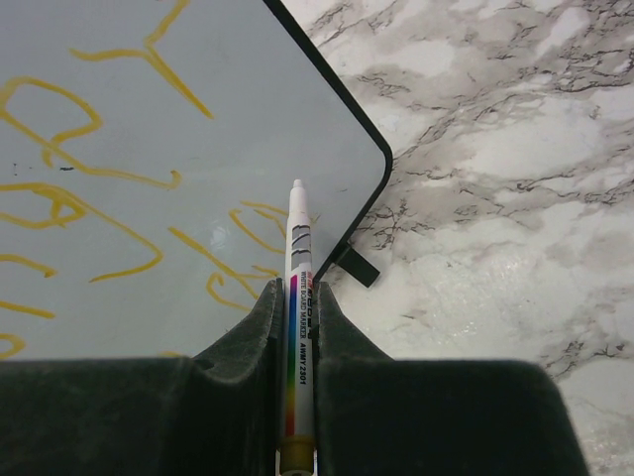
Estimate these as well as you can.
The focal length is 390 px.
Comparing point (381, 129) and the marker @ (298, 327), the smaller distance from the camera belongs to the marker @ (298, 327).
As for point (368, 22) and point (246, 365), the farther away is point (368, 22).
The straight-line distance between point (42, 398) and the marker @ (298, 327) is 3.4 inches.
